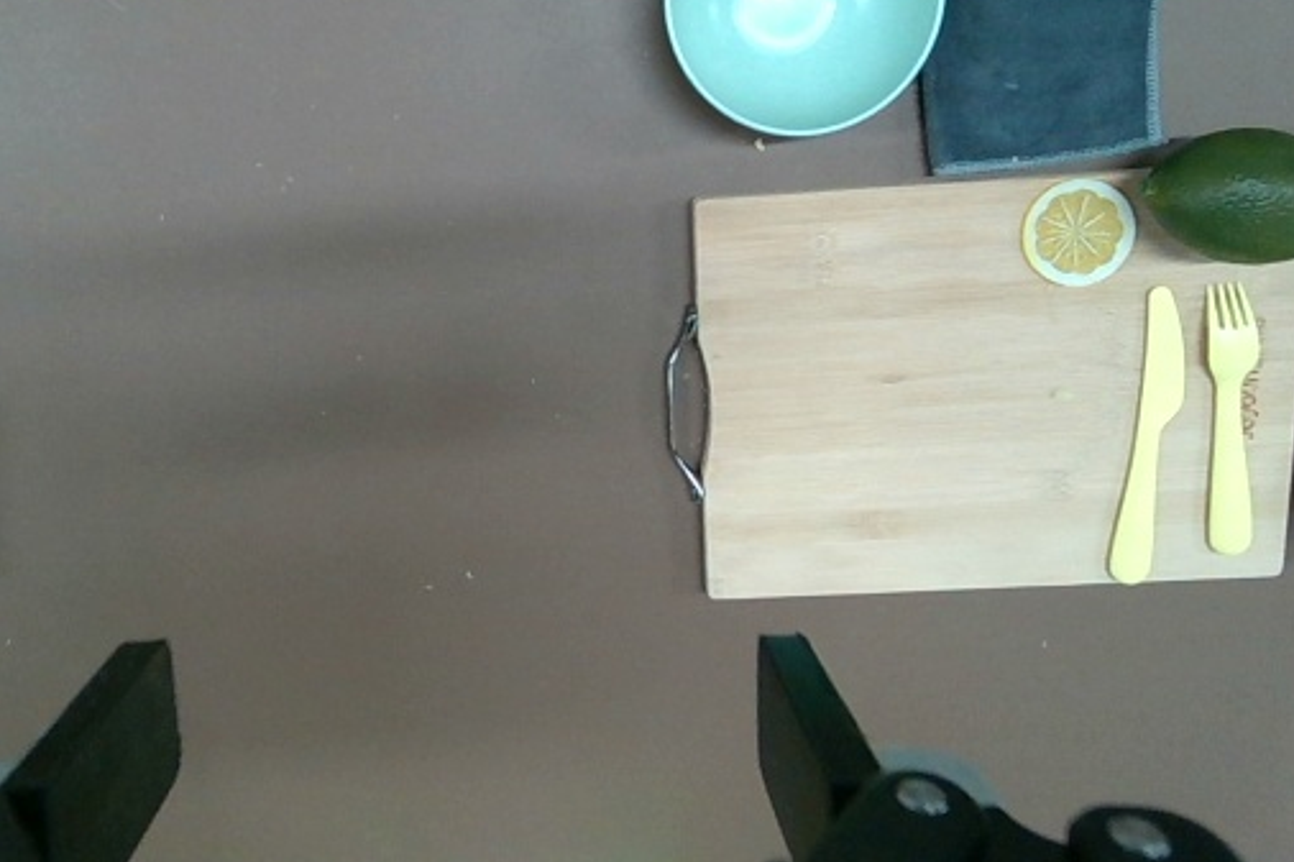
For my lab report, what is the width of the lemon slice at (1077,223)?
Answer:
58 mm.
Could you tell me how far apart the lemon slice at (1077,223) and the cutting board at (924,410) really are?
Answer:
129 mm.
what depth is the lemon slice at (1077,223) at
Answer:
528 mm.
